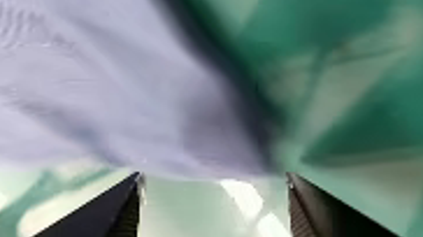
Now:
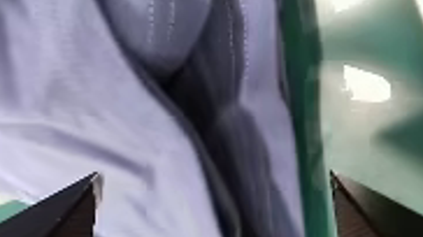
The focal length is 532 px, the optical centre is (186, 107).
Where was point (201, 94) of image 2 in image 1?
out of view
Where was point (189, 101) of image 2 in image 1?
out of view
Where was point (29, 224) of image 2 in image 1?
on the gripper
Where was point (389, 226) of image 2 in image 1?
on the gripper
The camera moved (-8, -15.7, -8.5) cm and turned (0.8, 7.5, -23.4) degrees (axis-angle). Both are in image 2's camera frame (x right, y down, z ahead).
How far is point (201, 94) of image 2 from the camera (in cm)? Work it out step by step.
Same point in image 1: out of view, so can't triangulate
Depth by eye ≈ 23.5 cm
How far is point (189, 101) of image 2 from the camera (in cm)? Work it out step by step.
Same point in image 1: out of view, so can't triangulate
Depth by eye ≈ 24.2 cm
